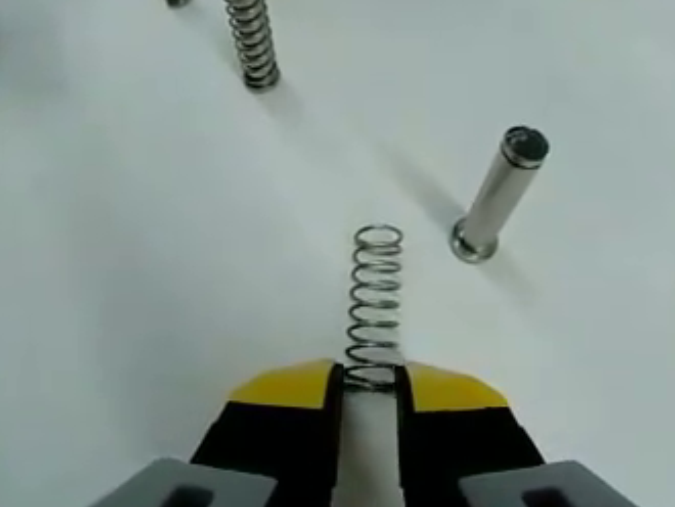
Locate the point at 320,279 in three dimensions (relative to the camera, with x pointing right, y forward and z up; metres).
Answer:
(-0.006, 0.144, -0.009)

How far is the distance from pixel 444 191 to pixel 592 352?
80 mm

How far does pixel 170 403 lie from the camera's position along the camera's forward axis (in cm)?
12.8

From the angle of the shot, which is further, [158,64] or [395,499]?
[158,64]

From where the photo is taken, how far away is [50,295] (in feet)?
0.466

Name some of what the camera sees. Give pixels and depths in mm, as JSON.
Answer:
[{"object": "loose spring", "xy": [375, 295], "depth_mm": 141}, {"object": "bare pin", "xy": [498, 193], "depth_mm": 108}]

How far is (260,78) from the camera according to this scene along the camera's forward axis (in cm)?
17.2

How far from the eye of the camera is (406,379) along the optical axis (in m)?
0.108

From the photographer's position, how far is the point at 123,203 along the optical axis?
157 mm

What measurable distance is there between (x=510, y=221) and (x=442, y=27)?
4.39 inches

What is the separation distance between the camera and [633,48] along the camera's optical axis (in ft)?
0.616

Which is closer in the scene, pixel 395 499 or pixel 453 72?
pixel 395 499

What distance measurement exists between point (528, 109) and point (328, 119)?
0.089 m

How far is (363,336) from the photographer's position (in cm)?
13.5

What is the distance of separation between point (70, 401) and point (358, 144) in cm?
14.7

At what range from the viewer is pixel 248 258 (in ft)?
0.483

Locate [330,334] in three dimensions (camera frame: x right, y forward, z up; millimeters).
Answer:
(-2, 136, -26)

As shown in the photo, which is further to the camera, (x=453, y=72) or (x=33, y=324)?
(x=453, y=72)
